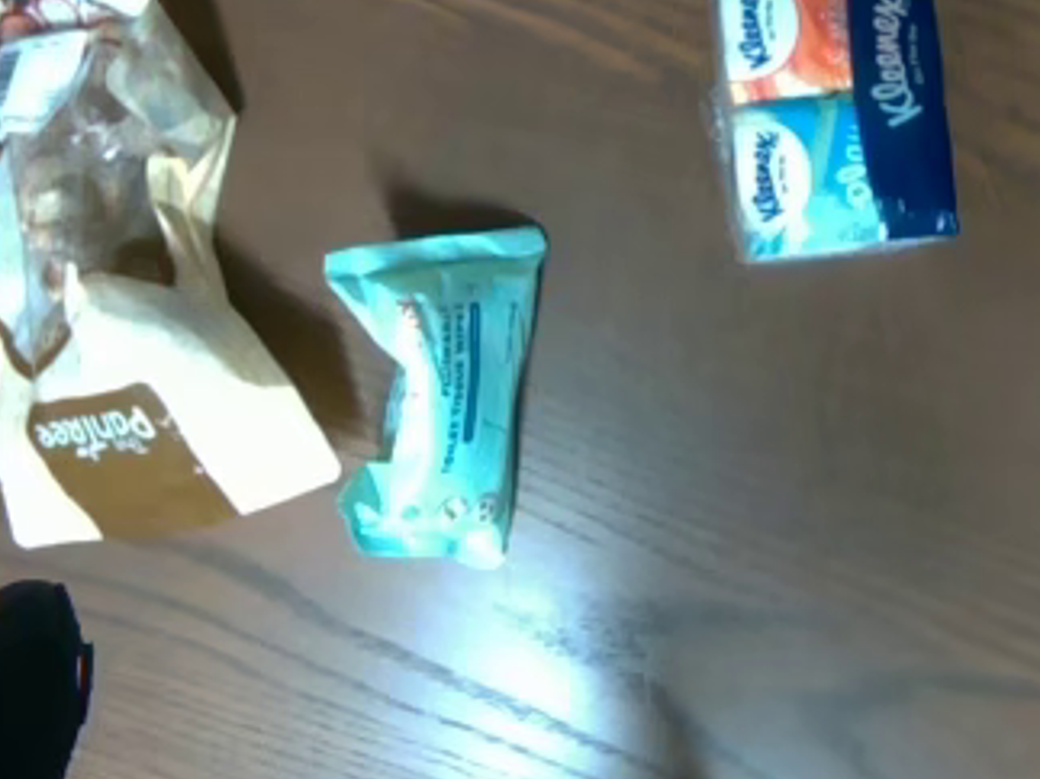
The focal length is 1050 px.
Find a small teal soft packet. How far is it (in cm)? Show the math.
Pixel: (436, 291)
Edges: (436, 239), (436, 555)
Size in the image = 555 − 239 = 316 px
True size ≈ 11.6 cm
Distance from the camera = focal length × true size / size in the image = 1050 × 11.6 / 316 = 38.5 cm
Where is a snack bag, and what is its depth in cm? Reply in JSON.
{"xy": [152, 432], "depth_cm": 38.0}
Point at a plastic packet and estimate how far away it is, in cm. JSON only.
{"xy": [832, 123], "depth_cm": 34.5}
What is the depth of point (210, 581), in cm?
42.7
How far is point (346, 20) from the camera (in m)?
0.42
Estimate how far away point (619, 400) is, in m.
0.41
